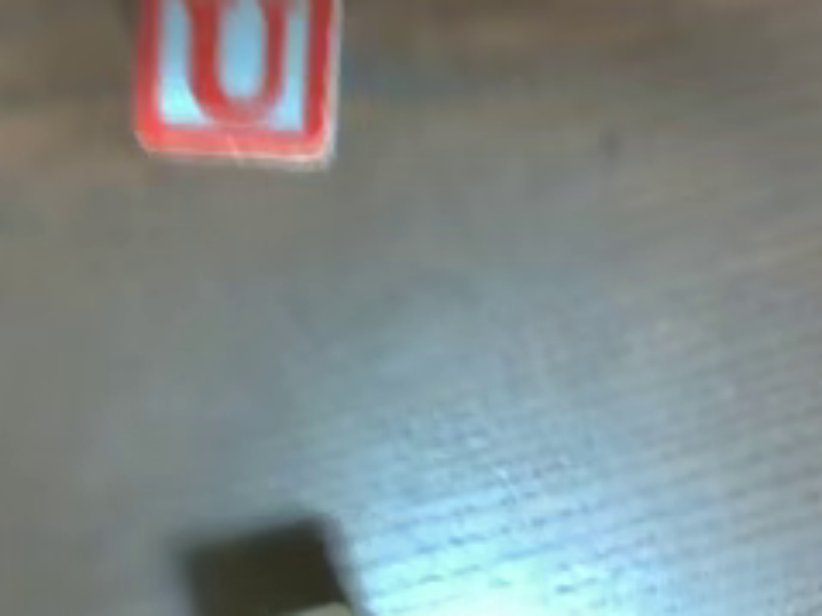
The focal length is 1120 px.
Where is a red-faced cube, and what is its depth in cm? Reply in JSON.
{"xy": [235, 60], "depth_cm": 17.3}
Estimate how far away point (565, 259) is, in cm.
20.7
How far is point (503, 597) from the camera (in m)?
0.214
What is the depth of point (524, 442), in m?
0.211
